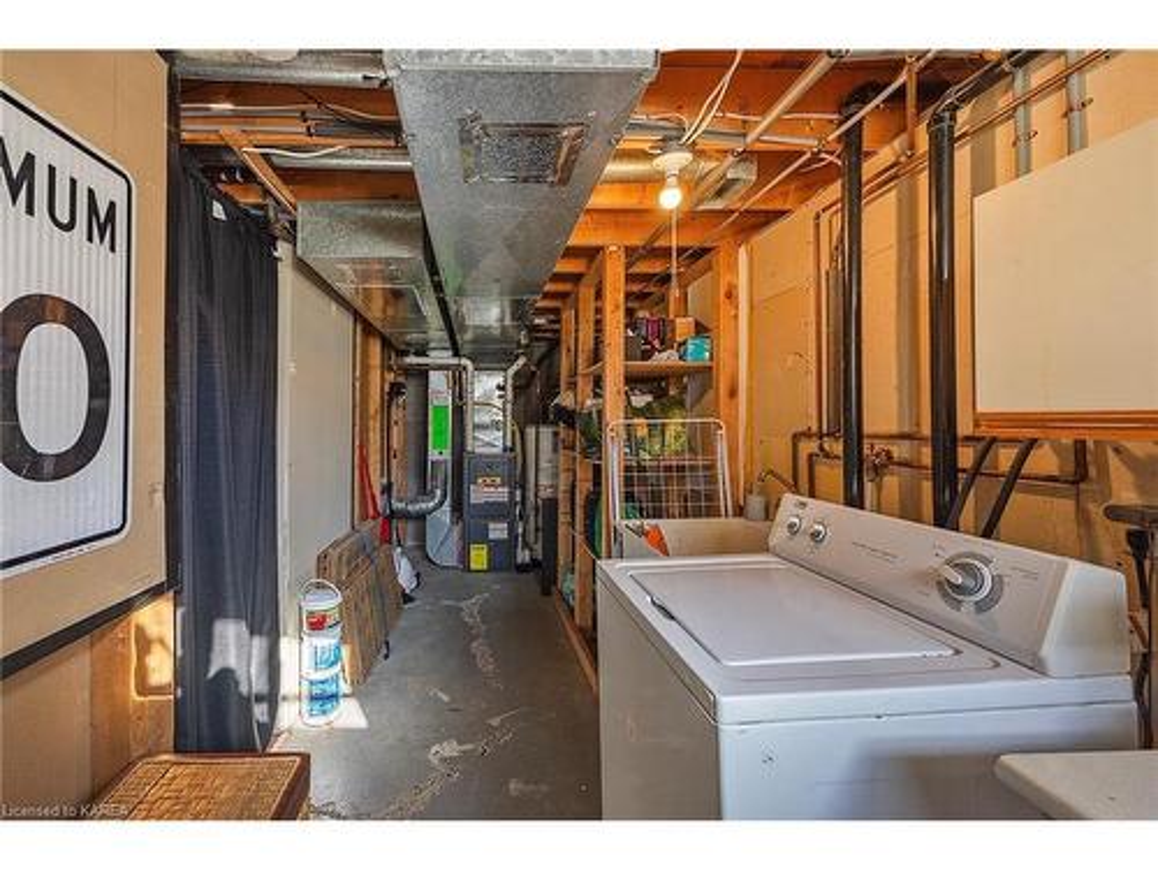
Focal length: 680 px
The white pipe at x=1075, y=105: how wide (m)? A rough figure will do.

About 0.04 m.

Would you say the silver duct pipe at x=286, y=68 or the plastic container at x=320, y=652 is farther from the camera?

The plastic container, it's more distant.

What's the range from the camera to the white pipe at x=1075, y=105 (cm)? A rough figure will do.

136 cm, roughly.

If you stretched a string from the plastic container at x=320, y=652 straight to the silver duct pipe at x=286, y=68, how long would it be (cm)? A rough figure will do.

The distance is about 204 cm.

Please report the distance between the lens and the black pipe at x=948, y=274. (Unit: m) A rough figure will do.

Somewhere near 1.53 m.

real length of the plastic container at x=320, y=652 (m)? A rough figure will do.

My estimate is 0.57 m.

